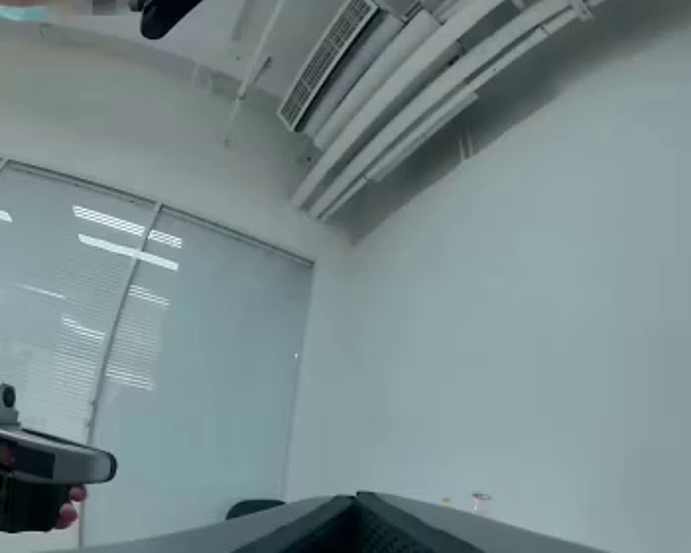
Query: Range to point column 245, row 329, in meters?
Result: 1.763 meters
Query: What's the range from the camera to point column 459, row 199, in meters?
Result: 1.563 meters
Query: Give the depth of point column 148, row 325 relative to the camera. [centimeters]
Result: 148.8 centimeters
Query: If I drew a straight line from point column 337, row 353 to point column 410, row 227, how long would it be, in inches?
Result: 38.0 inches
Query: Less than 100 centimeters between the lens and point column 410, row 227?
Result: No
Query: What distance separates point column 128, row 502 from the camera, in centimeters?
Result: 103.3 centimeters
